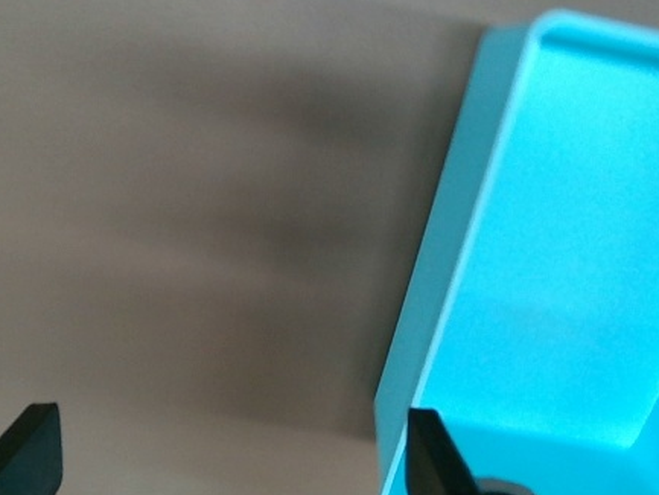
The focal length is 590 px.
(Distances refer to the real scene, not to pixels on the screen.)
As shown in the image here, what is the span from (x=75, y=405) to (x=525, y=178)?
1.259 feet

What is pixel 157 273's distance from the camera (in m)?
0.425

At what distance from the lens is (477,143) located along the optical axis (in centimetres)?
34.2

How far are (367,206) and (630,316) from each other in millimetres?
218

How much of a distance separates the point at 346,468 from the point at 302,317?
14.7cm

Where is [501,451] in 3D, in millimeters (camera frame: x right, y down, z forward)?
(130, 155, 471)

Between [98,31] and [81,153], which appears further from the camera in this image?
[81,153]

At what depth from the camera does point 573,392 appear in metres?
0.486

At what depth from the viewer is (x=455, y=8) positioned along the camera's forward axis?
370 mm

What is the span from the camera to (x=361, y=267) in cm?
43.5

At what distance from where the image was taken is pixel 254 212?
0.412 metres

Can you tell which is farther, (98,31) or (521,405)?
(521,405)

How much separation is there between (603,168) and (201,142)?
0.900ft

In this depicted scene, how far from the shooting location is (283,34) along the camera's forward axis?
367 millimetres

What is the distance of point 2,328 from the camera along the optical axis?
433 millimetres

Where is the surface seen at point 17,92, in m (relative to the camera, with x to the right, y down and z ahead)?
(-0.207, -0.103, 0.367)

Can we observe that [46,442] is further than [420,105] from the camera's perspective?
No

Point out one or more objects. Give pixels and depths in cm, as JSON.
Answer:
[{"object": "blue box", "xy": [592, 281], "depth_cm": 44.8}]
